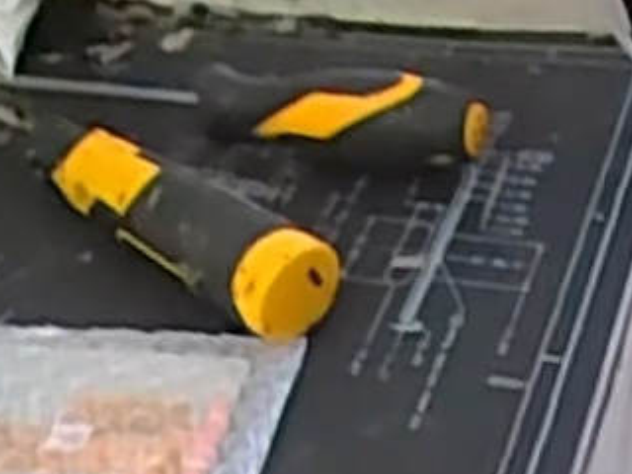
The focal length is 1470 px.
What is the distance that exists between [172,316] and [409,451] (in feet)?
0.279

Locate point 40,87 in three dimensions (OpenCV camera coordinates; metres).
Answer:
(-0.096, -0.053, 0.532)

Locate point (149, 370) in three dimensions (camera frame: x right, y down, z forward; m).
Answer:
(-0.046, 0.037, 0.418)

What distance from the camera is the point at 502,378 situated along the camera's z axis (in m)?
0.404

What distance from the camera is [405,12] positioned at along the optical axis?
54.4 centimetres

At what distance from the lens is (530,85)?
510 millimetres

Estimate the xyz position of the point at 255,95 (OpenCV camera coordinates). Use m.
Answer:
(-0.019, -0.047, 0.490)

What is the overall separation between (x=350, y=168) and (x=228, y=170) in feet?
0.148

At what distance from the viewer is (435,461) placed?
38.9 cm

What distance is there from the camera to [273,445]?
395 mm

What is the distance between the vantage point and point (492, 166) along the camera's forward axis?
0.479 metres

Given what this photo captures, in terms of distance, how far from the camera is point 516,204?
46.7 centimetres

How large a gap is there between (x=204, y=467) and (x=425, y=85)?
149 millimetres

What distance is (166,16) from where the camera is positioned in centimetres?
57.9

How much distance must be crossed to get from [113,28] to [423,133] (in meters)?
0.151

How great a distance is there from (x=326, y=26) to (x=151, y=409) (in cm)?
20.4

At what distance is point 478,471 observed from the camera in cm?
38.6

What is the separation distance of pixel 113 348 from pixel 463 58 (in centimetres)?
17.3
